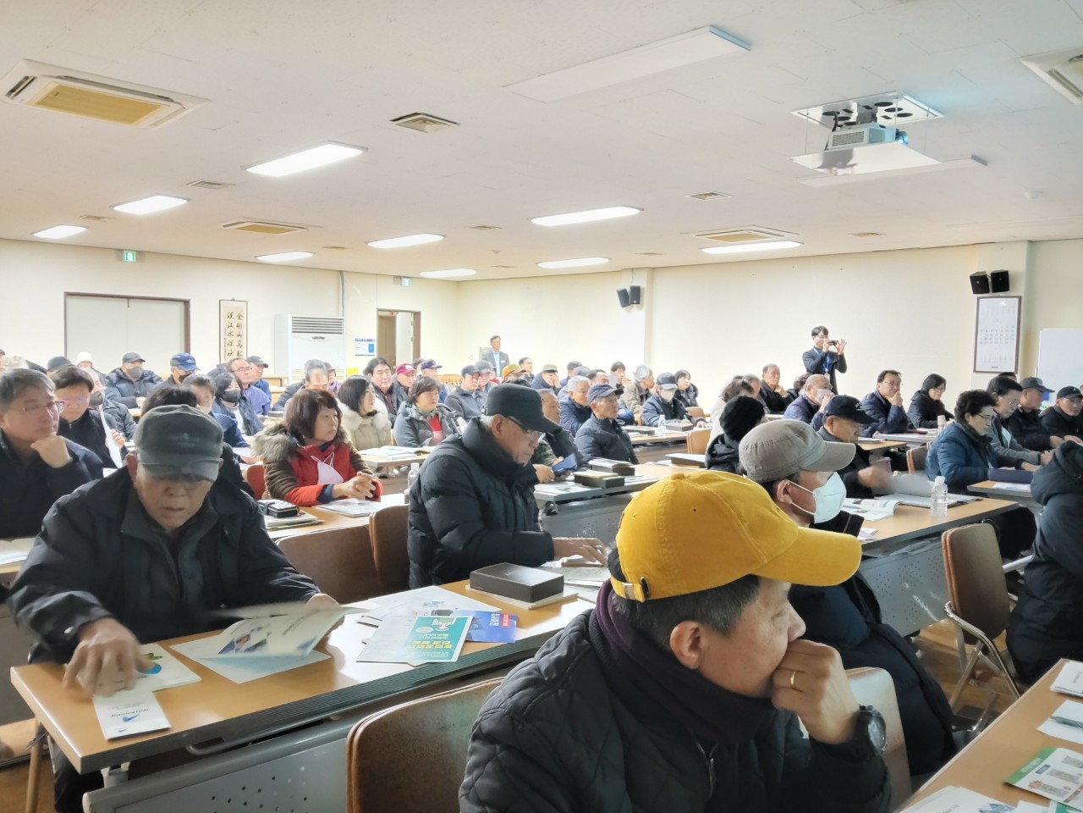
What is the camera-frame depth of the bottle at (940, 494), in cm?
342.2
